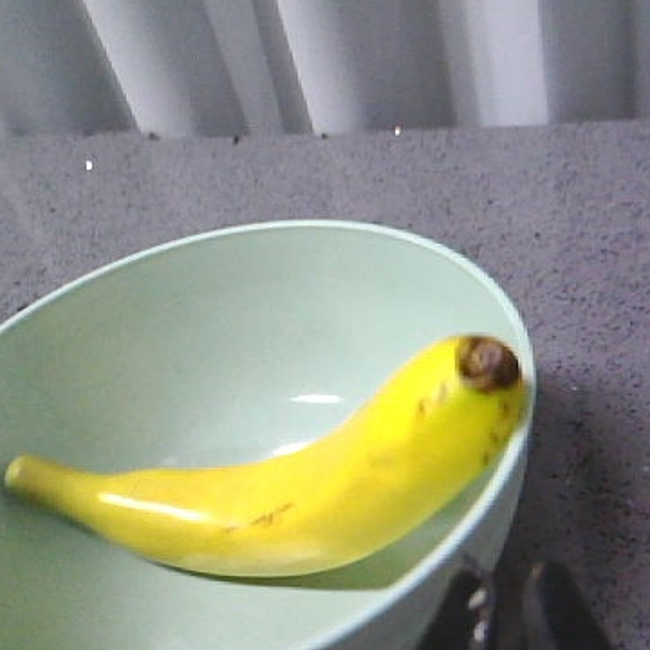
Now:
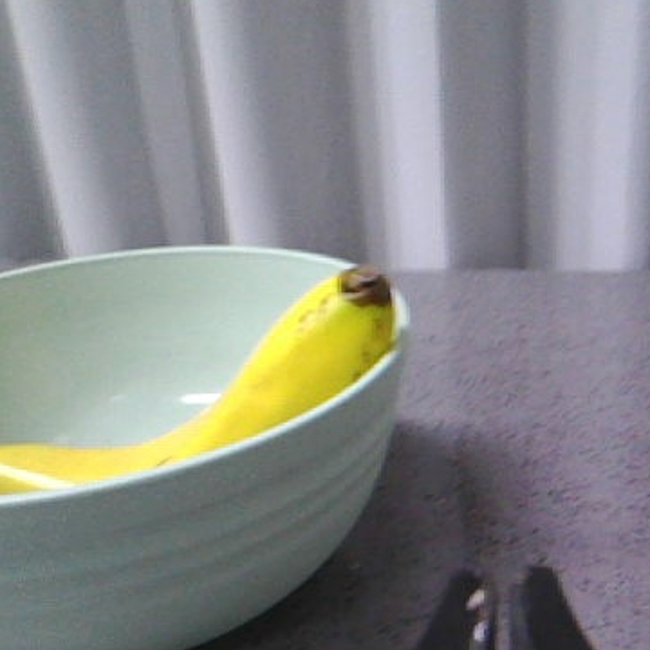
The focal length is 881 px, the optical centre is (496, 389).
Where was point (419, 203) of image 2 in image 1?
[511, 47]
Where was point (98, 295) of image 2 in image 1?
[187, 283]
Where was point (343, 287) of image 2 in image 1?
[463, 370]
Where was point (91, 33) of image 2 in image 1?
out of view
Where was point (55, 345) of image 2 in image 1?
[152, 342]
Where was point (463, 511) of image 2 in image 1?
[593, 497]
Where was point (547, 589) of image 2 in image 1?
on the gripper
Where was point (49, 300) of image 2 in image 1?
[138, 297]
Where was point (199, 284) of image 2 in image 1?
[291, 261]
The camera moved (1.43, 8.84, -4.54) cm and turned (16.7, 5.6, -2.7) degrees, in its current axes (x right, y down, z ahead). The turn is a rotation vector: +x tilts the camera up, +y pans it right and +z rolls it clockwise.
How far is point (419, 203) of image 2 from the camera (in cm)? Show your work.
In image 1: (511, 47)
Lens distortion: small
With the camera's turn undone = (511, 47) rotated by (-16.7, -5.6, 2.7) degrees = (435, 318)
Parallax in y = 318 - 203 = 115 px
Pixels from centre = 318 - 389 = -71 px
Depth = (focal length · move down - pixels from centre · move ahead) / parallax = (881 · 8.84 - (-71) · (-4.54)) / 115 = (7788.04 - 322.34) / 115 = 7465.7 / 115 = 64.9 cm
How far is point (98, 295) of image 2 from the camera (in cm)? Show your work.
In image 1: (187, 283)
Lens distortion: small
With the camera's turn undone = (187, 283) rotated by (-16.7, -5.6, 2.7) degrees = (84, 525)
Parallax in y = 525 - 295 = 230 px
Pixels from centre = 525 - 389 = 136 px
Depth = (focal length · move down - pixels from centre · move ahead) / parallax = (881 · 8.84 - 136 · (-4.54)) / 230 = (7788.04 - (-617.44)) / 230 = 8405.48 / 230 = 36.5 cm
